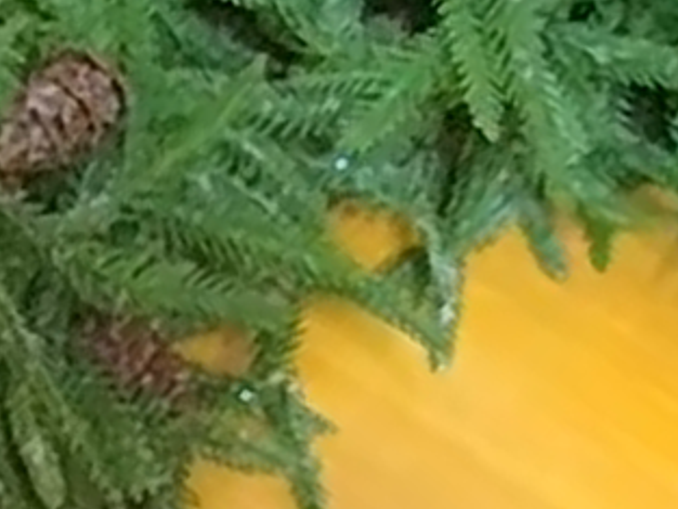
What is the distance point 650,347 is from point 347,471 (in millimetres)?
93

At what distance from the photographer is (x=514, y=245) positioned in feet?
1.487

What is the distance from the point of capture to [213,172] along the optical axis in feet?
1.182

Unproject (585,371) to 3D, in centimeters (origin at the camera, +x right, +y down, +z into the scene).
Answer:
(6.9, 3.2, 44.2)

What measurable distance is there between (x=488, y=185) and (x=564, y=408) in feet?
0.221

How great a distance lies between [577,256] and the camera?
453mm

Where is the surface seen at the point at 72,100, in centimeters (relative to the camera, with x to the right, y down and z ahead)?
(-5.8, -3.3, 32.5)

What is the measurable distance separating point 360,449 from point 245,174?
105 millimetres

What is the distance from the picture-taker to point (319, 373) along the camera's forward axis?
1.432ft

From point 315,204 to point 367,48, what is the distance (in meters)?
0.046

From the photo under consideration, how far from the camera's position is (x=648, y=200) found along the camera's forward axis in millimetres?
466

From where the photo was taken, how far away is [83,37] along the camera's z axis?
1.108ft

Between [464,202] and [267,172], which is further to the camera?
[464,202]

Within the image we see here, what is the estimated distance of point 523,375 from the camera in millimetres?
441

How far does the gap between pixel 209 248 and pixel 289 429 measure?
0.065 meters

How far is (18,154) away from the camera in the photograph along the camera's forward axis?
12.69 inches

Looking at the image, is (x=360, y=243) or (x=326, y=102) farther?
(x=360, y=243)

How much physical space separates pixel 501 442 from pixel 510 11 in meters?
0.131

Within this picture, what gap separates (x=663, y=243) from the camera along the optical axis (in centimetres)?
46.1

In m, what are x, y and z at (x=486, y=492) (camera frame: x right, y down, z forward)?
(0.040, 0.065, 0.430)

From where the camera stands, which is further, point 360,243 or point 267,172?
point 360,243
